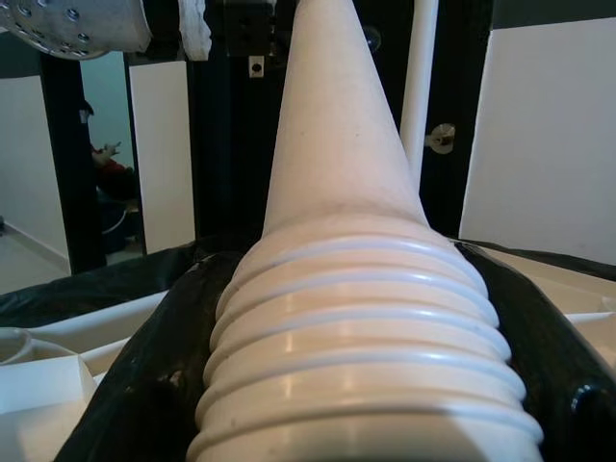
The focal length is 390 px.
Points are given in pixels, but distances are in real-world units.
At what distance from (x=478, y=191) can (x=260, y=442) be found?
0.808 m

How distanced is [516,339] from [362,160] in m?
0.042

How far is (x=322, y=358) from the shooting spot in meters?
0.055

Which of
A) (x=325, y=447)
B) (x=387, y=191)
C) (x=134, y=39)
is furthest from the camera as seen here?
(x=134, y=39)

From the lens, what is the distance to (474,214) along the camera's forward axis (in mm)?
783

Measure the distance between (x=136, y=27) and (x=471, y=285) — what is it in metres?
0.234

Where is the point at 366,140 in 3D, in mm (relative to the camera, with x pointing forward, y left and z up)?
(80, -12, 18)

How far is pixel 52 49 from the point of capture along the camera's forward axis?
0.225m

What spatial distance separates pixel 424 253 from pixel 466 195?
789mm

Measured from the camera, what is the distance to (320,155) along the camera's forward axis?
77mm

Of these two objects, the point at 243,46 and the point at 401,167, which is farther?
the point at 243,46

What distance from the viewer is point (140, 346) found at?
6.3 cm

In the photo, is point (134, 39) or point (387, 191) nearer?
point (387, 191)

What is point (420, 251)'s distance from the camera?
0.061 metres

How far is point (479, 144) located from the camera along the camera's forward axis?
76.3 centimetres

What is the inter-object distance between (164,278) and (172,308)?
45.7 cm

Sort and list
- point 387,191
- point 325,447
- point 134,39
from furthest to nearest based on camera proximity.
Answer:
point 134,39
point 387,191
point 325,447

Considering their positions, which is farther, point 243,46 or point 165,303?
point 243,46

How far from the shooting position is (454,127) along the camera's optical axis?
2.542ft

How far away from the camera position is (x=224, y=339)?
2.40 inches

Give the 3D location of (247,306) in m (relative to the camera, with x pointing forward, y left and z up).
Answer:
(0.060, 0.010, -0.013)

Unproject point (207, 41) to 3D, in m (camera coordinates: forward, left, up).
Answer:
(0.232, 0.061, 0.111)
